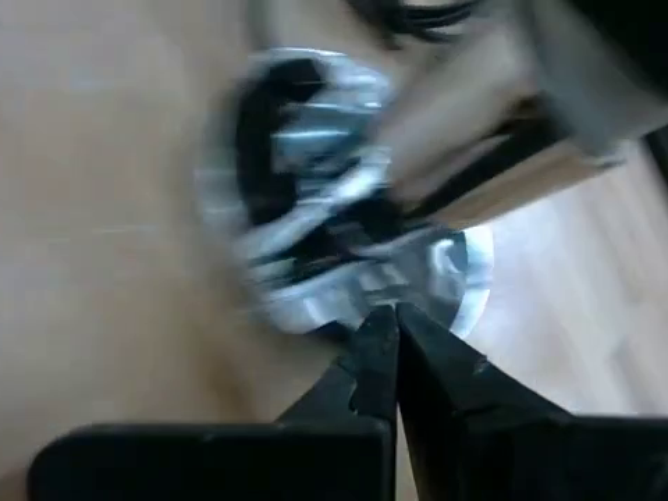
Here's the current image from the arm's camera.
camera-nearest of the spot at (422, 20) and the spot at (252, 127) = the spot at (252, 127)
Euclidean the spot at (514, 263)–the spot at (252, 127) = 12 centimetres
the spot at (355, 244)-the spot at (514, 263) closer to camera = the spot at (355, 244)
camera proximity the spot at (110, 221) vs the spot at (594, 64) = the spot at (594, 64)
